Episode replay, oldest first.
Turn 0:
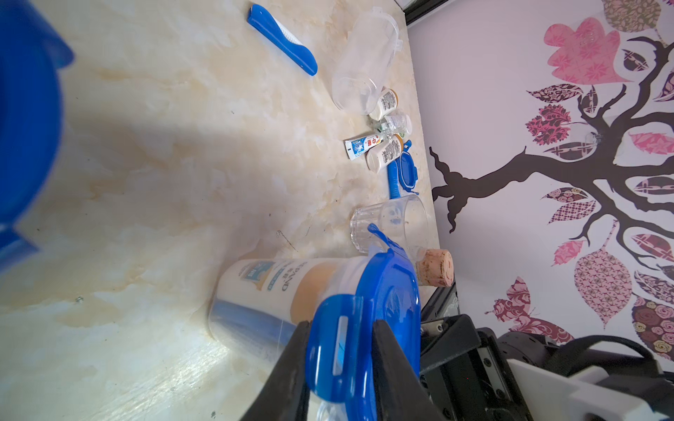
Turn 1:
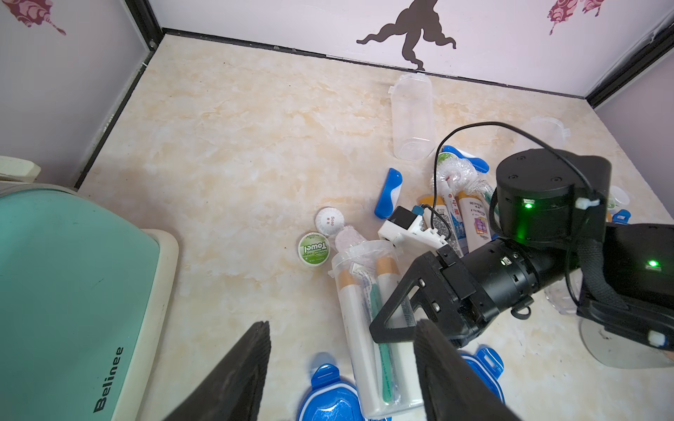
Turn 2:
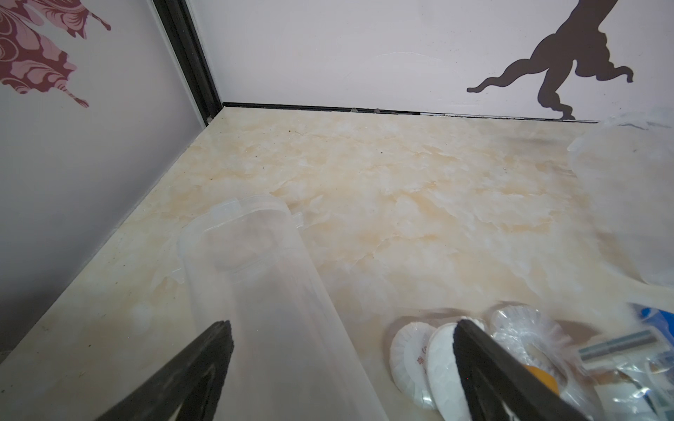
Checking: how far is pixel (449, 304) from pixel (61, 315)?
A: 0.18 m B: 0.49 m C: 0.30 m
C
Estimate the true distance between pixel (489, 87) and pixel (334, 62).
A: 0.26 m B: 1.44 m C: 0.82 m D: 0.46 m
A
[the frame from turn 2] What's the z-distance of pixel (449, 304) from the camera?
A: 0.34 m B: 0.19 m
B
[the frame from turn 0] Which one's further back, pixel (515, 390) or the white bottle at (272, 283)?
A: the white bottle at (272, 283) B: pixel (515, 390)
B
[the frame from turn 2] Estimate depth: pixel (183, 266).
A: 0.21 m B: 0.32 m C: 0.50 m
A
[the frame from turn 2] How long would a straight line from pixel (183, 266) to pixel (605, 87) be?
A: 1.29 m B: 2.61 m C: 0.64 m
C
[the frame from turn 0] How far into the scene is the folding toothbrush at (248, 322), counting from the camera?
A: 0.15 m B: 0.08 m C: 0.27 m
A
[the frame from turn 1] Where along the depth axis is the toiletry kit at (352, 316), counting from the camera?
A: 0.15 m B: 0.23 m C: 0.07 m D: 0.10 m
B
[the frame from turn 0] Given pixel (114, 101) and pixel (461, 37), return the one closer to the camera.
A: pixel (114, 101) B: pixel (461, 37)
A
